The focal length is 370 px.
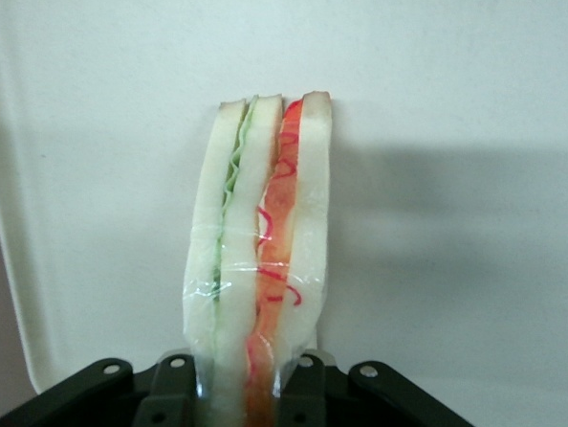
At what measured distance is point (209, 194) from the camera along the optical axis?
5.33 inches

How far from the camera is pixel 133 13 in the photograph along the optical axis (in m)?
0.168

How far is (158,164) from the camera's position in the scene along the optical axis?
0.188 meters

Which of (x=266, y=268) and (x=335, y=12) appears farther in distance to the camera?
(x=335, y=12)

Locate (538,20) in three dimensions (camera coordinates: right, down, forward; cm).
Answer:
(10.3, -7.8, 15.0)

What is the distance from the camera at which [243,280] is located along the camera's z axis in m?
0.117

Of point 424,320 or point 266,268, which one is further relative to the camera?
point 424,320

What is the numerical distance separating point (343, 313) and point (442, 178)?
8.5 centimetres

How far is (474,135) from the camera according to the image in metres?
0.165

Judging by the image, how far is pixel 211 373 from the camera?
0.352 feet

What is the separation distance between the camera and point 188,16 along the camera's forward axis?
16.6 centimetres

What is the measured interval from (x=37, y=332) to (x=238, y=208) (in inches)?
7.38

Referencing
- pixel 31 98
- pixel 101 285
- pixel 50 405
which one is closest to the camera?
pixel 50 405

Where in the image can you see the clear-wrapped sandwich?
(258, 265)

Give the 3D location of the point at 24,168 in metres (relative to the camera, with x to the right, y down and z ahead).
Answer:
(-0.139, -0.024, 0.198)

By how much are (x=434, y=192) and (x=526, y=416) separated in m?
0.144

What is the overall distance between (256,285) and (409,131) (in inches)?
4.05

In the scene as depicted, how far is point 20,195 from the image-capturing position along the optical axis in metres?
0.203
